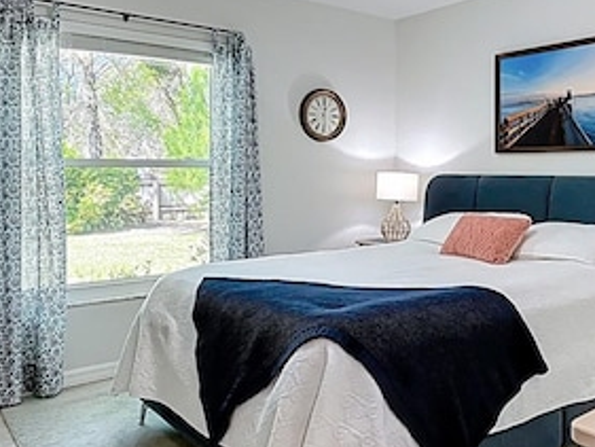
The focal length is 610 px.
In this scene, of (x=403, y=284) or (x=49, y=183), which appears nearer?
(x=403, y=284)

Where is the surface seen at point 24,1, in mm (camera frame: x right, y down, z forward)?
(-1434, -1219, 3534)

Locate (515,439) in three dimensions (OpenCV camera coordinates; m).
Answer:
(0.83, 0.81, 2.24)

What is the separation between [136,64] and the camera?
406 centimetres

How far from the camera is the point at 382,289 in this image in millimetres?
2472

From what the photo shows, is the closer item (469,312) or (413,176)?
(469,312)

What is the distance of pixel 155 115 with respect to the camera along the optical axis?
414 cm

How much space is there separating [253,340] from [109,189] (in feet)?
7.27

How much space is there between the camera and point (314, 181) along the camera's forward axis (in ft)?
15.5

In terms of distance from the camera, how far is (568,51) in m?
3.60

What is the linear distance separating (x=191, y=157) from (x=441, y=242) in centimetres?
178

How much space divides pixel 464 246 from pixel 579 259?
652 mm

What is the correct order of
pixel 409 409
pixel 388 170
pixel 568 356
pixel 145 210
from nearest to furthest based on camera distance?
pixel 409 409 → pixel 568 356 → pixel 145 210 → pixel 388 170

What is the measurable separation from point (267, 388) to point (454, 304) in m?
0.69

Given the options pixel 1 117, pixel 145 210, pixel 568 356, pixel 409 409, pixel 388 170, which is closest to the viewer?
pixel 409 409

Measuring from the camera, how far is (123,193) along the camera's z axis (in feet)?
13.4

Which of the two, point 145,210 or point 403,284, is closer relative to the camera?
point 403,284

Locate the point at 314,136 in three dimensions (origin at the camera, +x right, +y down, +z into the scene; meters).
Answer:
(0.16, -0.67, 4.65)

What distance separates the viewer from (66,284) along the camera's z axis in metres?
3.81

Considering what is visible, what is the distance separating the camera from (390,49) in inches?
199

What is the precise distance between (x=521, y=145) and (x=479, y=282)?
1780 mm

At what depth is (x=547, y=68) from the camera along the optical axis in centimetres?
373

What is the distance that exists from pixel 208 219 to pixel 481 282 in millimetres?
2245
